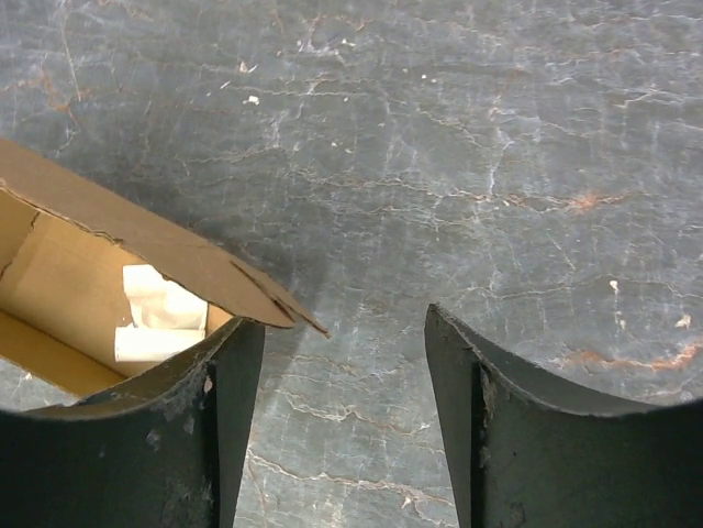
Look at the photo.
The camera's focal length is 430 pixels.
- how far forward along the approach axis is the small white paper slip seen at (149, 345) relative to the finger tips
In meters, please.
- About 0.048 metres
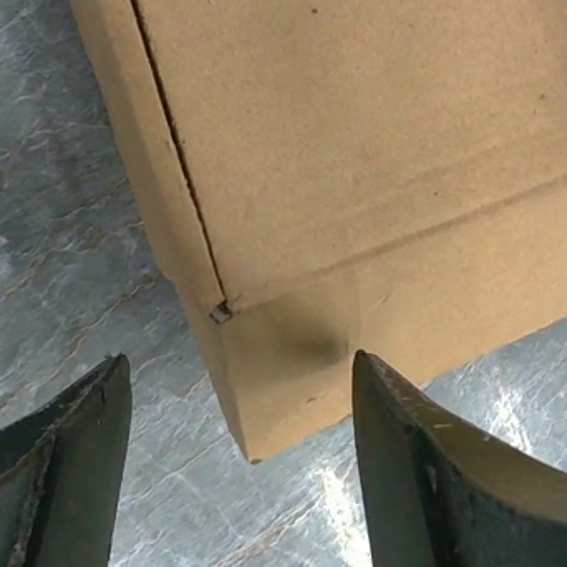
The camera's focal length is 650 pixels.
- how far forward along the approach axis is the plain brown cardboard paper box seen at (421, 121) relative to the finger tips
In meters, please.
- About 0.032 metres
